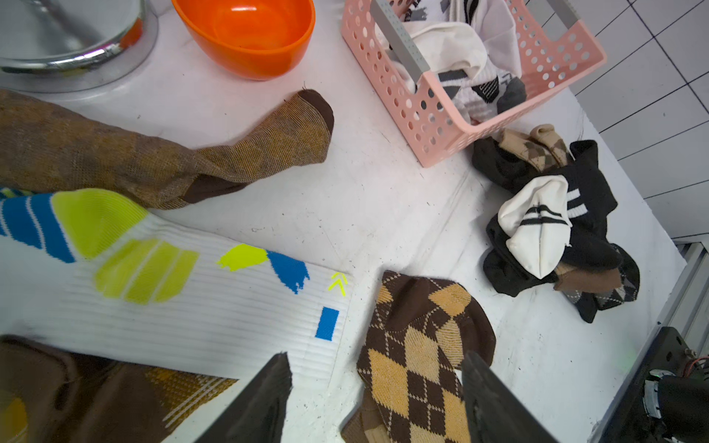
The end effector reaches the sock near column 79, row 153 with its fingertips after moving 183 millimeters to the left, 54 millimeters up and 98 millimeters forward.
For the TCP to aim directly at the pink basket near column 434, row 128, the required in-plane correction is 65 millimeters to the right and 56 millimeters up.
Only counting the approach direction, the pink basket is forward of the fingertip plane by 189 millimeters.
